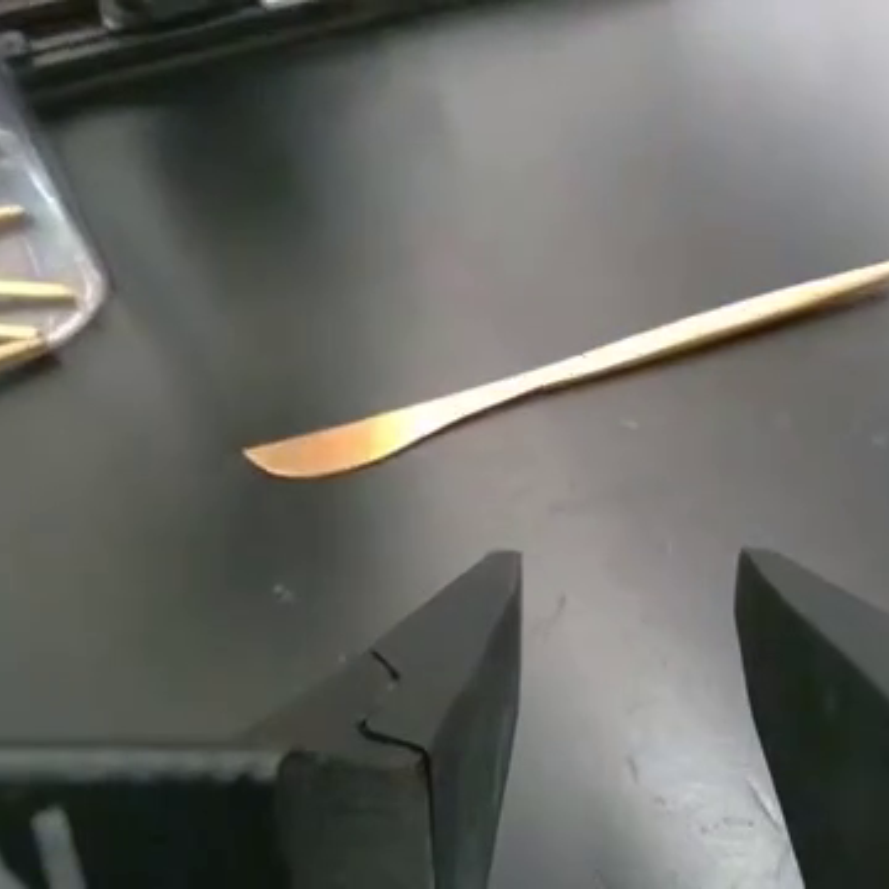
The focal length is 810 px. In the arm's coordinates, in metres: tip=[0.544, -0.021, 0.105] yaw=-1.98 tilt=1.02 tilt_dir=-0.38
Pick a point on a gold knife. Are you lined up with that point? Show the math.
Gold knife: at (569, 371)
Where the gripper would land if it went straight down: (621, 793)
Gap right in the picture ≈ -0.010 m
Gap up in the picture ≈ 0.128 m
Picture right, in the arm's axes = (cos(yaw), sin(yaw)) = (cos(-1.98), sin(-1.98)) = (-0.398, -0.917)
Picture up, in the arm's axes = (-sin(yaw), cos(yaw)) = (0.917, -0.398)
Move = gap right × picture right + gap up × picture up = -0.010 × (-0.398, -0.917) + 0.128 × (0.917, -0.398) = (0.121, -0.042) m
Target = tip + move = (0.544, -0.021) + (0.121, -0.042) = (0.665, -0.063) m
Length of the move = √(0.121² + (-0.042)²) = 0.128 m
Lined up (within 0.02 m)? 0.128 ≥ 0.02, so no
